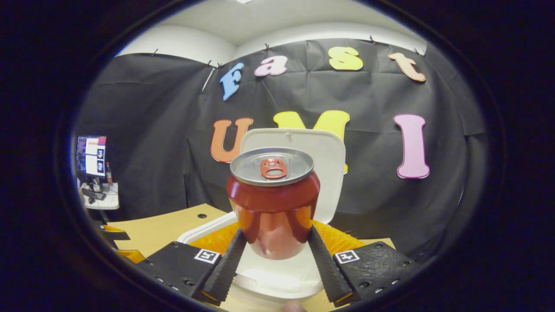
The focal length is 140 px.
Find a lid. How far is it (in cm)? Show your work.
Position in the image: (269, 166)
Edges: (230, 166), (313, 166)
Size in pixels = 313 - 230 = 83 px
Physical size ≈ 5.5 cm
Depth = focal length · physical size / size in pixels = 140 · 5.5 / 83 = 9.3 cm
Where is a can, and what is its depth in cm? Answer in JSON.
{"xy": [272, 187], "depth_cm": 7.5}
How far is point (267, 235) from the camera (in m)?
0.089
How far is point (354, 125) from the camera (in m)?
0.486
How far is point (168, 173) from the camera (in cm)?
80.2
